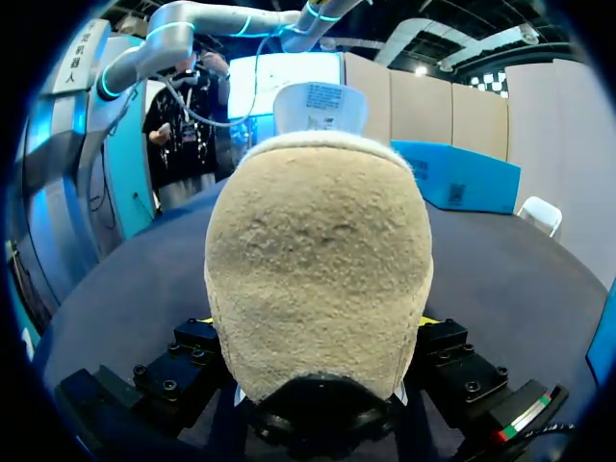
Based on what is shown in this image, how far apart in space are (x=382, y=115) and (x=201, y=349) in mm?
2411

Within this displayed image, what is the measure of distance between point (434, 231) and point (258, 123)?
2226mm

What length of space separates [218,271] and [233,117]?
6.621ft

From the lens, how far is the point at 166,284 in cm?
16.9

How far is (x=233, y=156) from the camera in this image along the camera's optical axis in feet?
6.336

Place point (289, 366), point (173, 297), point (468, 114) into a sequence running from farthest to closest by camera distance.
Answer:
point (468, 114), point (173, 297), point (289, 366)

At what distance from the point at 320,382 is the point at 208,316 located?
0.134 meters

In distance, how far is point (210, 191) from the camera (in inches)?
21.88

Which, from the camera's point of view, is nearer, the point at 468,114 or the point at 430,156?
the point at 430,156

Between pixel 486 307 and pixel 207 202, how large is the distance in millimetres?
558

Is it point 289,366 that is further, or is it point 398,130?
point 398,130

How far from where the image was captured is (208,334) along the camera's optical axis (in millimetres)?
67

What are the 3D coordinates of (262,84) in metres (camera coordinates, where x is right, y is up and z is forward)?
(-0.544, 1.399, 1.414)

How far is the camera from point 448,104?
5.656 ft

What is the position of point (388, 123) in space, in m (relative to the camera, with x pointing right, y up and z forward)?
(0.761, 1.291, 1.968)

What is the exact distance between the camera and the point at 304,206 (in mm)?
52

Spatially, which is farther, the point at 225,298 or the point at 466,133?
the point at 466,133

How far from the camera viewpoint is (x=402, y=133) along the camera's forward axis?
6.556 ft

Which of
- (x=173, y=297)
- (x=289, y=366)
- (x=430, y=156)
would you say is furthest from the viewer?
(x=430, y=156)

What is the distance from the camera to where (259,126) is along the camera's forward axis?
1.937 metres

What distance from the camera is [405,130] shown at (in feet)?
6.493

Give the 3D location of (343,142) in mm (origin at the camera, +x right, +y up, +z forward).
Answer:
(6, 28, 56)

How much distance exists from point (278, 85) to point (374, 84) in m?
1.036
